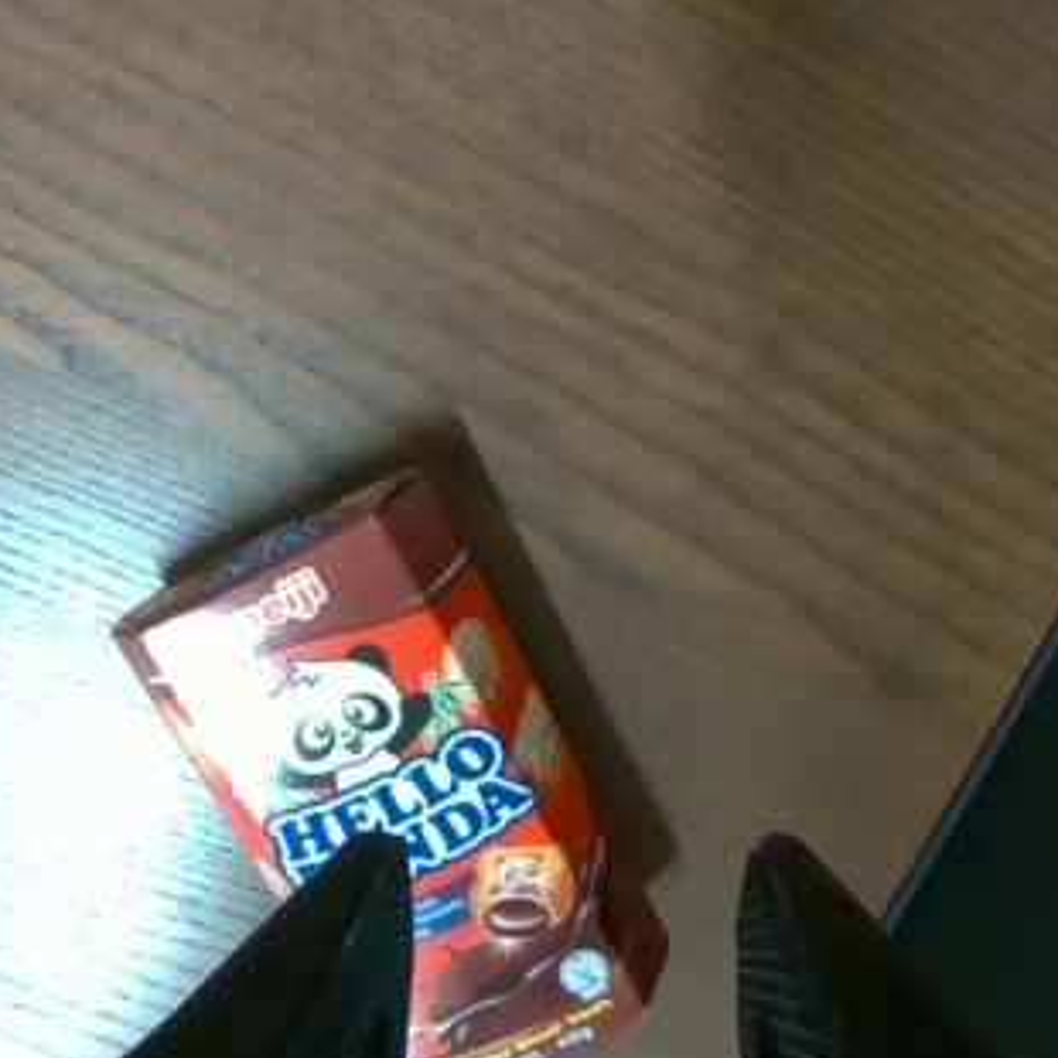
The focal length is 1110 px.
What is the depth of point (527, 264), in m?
0.266
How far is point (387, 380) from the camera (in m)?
0.268
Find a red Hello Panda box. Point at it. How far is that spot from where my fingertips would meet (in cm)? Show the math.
Where the fingertips would meet: pixel (555, 890), depth ≈ 9.5 cm
Red Hello Panda box: pixel (329, 660), depth ≈ 23.8 cm
Ahead = object depth − fingertip depth = 23.8 − 9.5 = 14.3 cm
Right of the fingertips ≈ -5.0 cm
Down from the fingertips ≈ 0.1 cm
Distance = √(ahead² + right² + down²) = √(14.3² + (-5.0)² + 0.1²) = 15.1 cm
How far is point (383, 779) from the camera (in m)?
0.246
